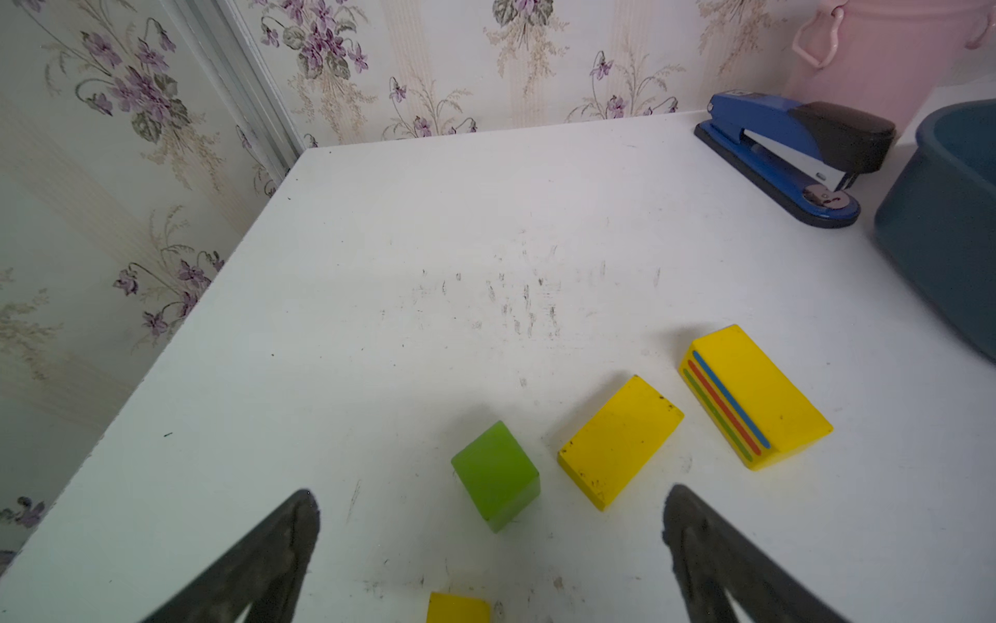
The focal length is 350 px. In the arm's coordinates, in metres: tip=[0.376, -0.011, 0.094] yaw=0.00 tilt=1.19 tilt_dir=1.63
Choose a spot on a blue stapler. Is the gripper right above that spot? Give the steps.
Blue stapler: pixel (792, 152)
Where the gripper would land: (521, 555)
Gap right in the picture: about 0.223 m
Gap up in the picture: about 0.232 m
Picture right, in the arm's axes = (cos(yaw), sin(yaw)) = (cos(0.00), sin(0.00)) = (1.000, 0.000)
Picture up, in the arm's axes = (-sin(yaw), cos(yaw)) = (0.000, 1.000)
Move = gap right * picture right + gap up * picture up = 0.223 * (1.000, 0.000) + 0.232 * (0.000, 1.000) = (0.223, 0.232) m
Target = tip + move = (0.376, -0.011) + (0.223, 0.232) = (0.599, 0.221) m
Length of the move = sqrt(0.223^2 + 0.232^2) = 0.322 m
Lined up (within 0.02 m)? 0.322 >= 0.02, so no
